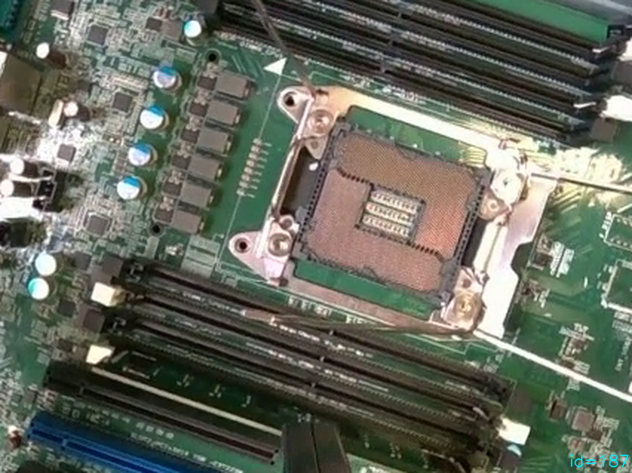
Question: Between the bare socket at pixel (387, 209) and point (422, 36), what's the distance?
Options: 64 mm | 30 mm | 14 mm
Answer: 64 mm

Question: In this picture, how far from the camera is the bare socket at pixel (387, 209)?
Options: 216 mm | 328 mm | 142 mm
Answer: 216 mm

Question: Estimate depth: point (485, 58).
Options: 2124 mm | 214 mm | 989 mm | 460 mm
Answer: 214 mm

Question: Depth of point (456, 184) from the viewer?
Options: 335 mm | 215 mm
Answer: 215 mm

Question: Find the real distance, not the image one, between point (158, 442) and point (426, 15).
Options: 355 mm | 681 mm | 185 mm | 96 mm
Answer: 185 mm

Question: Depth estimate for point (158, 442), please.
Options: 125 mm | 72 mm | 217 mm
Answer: 217 mm

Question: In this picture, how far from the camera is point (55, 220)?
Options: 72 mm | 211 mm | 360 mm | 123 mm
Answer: 211 mm

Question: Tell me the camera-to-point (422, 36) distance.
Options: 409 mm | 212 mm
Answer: 212 mm

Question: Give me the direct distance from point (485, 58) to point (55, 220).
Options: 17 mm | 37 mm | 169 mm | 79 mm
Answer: 169 mm

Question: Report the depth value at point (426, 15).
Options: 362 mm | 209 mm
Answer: 209 mm

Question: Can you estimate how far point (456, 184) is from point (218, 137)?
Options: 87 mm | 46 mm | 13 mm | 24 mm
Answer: 87 mm

